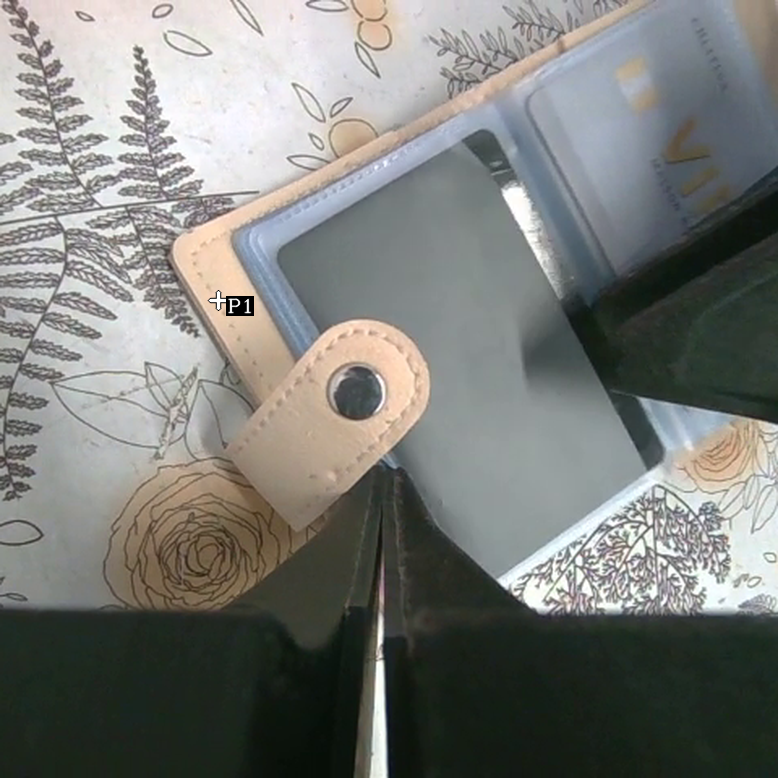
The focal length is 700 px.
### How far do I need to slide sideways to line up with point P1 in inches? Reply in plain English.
1.3 inches left, approximately.

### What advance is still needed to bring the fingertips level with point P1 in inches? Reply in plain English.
Around 0.9 inches to go.

